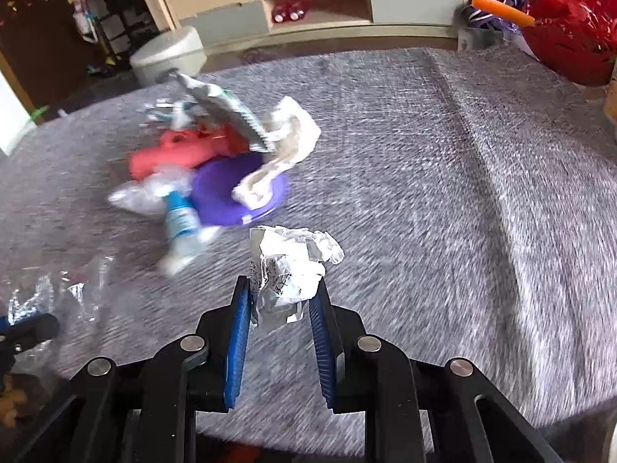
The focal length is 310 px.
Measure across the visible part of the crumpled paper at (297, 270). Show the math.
True size ~ 3.4 cm
Opposite edges: (296, 228), (299, 320)
Apparent size = sqrt((299 - 296)**2 + (320 - 228)**2) = 92 px
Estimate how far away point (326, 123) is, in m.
0.27
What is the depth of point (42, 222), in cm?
28.2
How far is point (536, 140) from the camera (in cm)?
19.8
